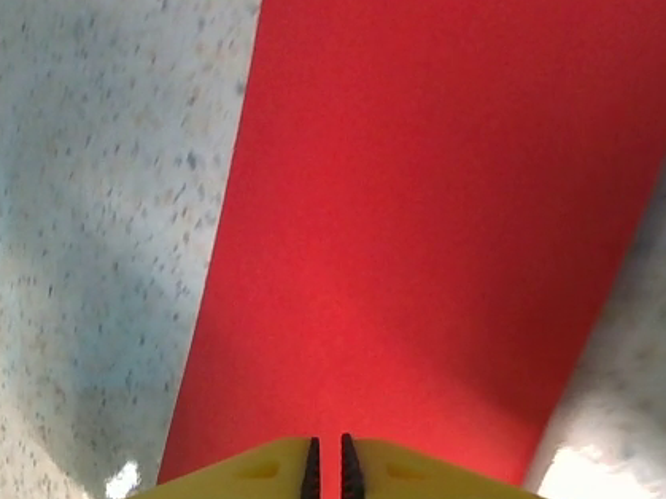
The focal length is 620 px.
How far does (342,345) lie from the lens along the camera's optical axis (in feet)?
0.462

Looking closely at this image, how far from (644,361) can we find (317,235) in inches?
2.81

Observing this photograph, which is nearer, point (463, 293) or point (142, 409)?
point (463, 293)

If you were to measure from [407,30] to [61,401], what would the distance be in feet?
0.617

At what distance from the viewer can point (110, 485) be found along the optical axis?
21.3cm

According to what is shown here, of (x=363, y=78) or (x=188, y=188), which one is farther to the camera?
(x=188, y=188)

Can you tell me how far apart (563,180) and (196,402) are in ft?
0.394

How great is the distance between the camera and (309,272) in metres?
0.145

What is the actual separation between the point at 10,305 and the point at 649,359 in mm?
238

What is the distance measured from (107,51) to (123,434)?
12.4 centimetres

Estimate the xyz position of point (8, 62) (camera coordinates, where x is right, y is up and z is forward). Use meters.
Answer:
(-0.125, 0.072, 0.234)

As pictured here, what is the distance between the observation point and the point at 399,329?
130 mm

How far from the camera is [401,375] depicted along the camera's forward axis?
13.1cm

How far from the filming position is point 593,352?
0.107 meters

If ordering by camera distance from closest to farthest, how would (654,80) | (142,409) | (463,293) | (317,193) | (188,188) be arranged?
1. (654,80)
2. (463,293)
3. (317,193)
4. (188,188)
5. (142,409)

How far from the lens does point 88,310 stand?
8.37 inches

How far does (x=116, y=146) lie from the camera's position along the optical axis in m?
0.192

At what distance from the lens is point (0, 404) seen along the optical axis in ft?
0.875

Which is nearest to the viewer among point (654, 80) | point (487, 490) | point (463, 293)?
point (487, 490)

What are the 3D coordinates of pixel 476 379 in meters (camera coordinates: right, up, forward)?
(0.027, -0.025, 0.120)

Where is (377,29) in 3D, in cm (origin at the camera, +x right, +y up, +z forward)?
(0.9, 4.5, 12.7)

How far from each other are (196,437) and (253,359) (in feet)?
0.121

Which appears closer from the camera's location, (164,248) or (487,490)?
(487,490)
